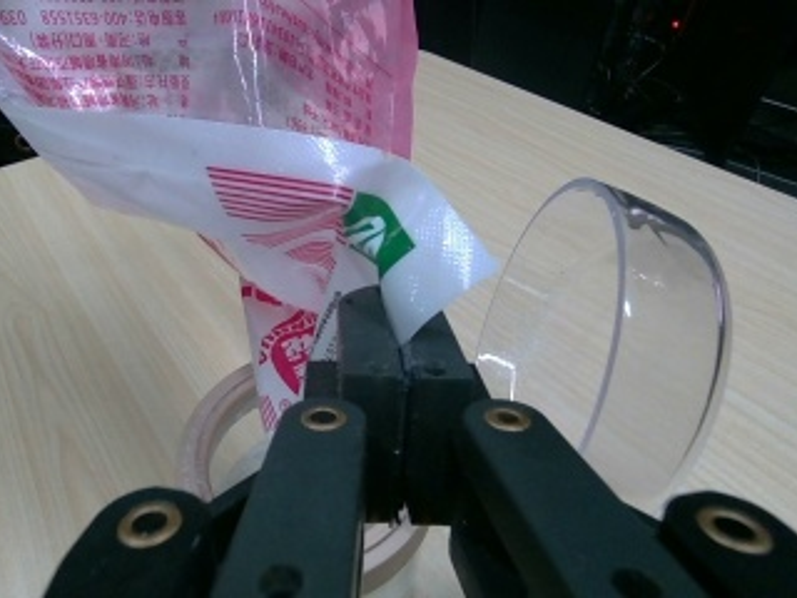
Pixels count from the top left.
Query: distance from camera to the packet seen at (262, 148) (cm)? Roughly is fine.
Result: 10 centimeters
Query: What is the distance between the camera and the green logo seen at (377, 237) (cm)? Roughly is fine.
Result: 10 centimeters
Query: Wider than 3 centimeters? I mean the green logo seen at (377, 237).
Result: no
